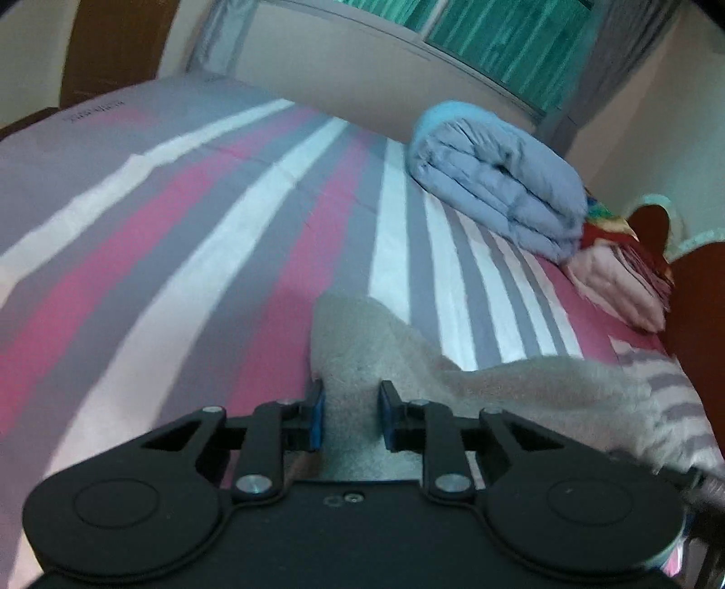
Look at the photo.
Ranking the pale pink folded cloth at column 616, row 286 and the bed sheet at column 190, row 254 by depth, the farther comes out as the pale pink folded cloth.
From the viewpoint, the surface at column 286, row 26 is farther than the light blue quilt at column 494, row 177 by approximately thirty-seven centimetres.
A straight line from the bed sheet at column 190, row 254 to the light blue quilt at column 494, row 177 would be seventy-seven centimetres long.
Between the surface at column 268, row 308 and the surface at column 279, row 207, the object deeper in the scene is the surface at column 279, row 207.
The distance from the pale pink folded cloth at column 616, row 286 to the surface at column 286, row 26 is one hundred seventy-six centimetres.
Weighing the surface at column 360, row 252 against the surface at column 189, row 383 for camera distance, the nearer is the surface at column 189, row 383.
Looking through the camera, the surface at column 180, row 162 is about forty-six centimetres away.
